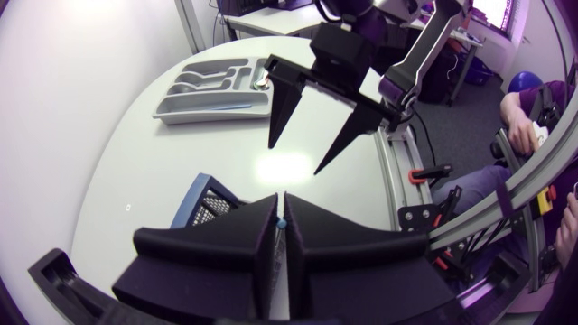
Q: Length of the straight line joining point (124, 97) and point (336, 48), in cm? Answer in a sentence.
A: It's about 88.4cm.
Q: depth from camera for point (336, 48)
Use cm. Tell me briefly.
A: 14.9cm or so.
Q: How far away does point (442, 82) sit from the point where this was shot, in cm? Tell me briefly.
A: About 127.0cm.
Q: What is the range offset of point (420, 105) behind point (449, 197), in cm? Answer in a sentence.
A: I'd say 116.6cm.
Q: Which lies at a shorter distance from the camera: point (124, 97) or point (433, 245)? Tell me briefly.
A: point (433, 245)
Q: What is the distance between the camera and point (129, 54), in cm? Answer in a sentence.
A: I'd say 65.1cm.
